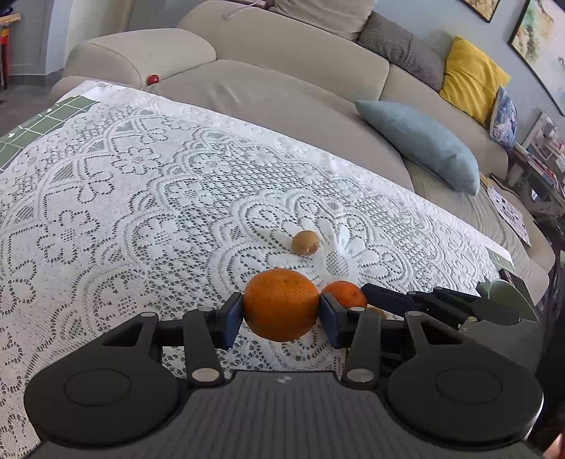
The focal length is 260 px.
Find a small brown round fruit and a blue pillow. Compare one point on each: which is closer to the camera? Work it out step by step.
Small brown round fruit: at (307, 241), depth ≈ 26.1 cm
Blue pillow: at (420, 139), depth ≈ 64.4 cm
Comparison: 26.1 < 64.4
Closer to the camera: small brown round fruit
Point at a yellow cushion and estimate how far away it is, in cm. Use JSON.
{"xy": [473, 80], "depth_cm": 92.9}
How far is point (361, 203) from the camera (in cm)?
39.6
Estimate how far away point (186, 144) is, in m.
0.341
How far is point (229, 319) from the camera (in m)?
0.111
